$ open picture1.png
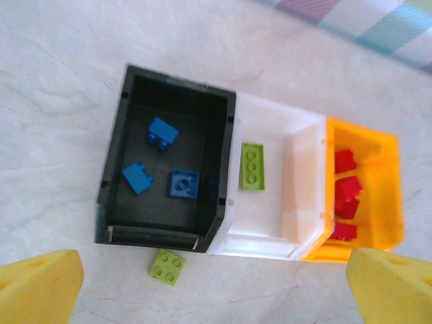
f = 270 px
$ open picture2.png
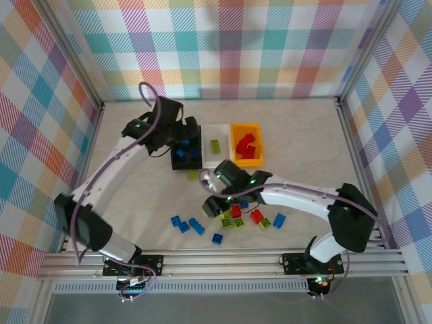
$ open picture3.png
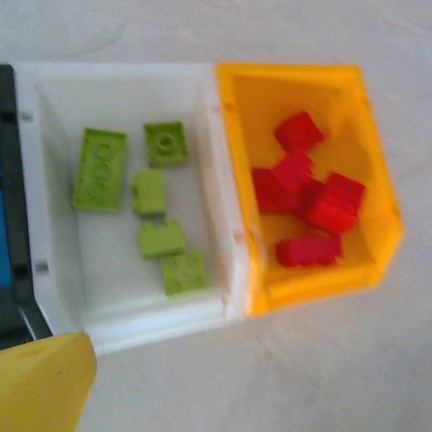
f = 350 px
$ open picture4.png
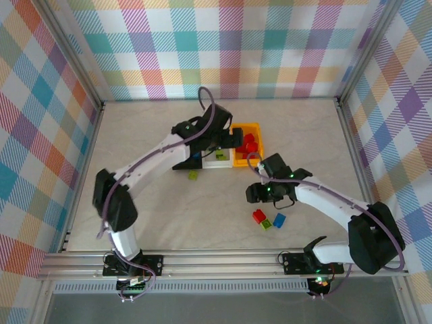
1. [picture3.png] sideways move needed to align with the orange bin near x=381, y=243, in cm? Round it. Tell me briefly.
Probably 9cm to the right.
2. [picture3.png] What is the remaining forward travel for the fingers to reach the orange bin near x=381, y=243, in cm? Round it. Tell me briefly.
The orange bin near x=381, y=243 is 17cm ahead.
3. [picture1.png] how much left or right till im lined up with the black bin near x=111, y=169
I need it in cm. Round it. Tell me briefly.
Around 9cm to the left.
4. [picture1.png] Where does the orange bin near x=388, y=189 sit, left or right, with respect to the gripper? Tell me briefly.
That's right.
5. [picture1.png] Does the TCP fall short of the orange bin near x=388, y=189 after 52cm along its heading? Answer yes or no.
No.
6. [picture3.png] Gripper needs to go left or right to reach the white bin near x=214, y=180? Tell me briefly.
The white bin near x=214, y=180? left.
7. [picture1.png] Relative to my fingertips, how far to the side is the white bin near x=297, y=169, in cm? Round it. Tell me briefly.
It comes to 11cm to the right.
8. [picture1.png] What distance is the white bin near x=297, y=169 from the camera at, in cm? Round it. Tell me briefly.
Its depth is about 35cm.
